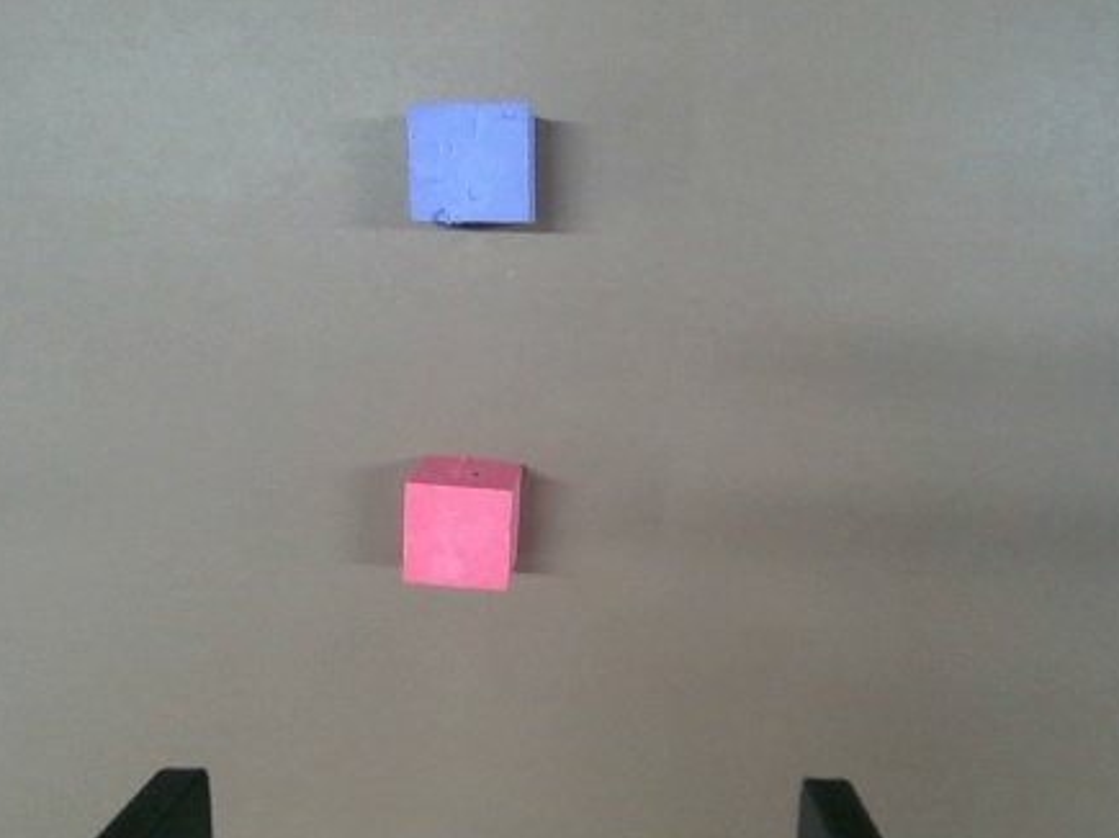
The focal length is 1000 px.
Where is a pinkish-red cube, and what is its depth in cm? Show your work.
Pixel: (461, 535)
Opposite edges: (456, 587), (464, 459)
Size in the image = √((464 - 456)² + (587 - 459)²) = 128 px
Actual size ≈ 7.6 cm
Depth = focal length × actual size / size in the image = 1000 × 7.6 / 128 = 59.4 cm
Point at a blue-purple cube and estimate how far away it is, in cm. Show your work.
Pixel: (472, 150)
Opposite edges: (410, 164), (533, 164)
Size in the image = 533 - 410 = 123 px
Actual size ≈ 6.3 cm
Depth = focal length × actual size / size in the image = 1000 × 6.3 / 123 = 51.2 cm
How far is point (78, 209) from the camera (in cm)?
57.9
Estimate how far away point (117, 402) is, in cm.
60.6
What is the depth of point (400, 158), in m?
0.566
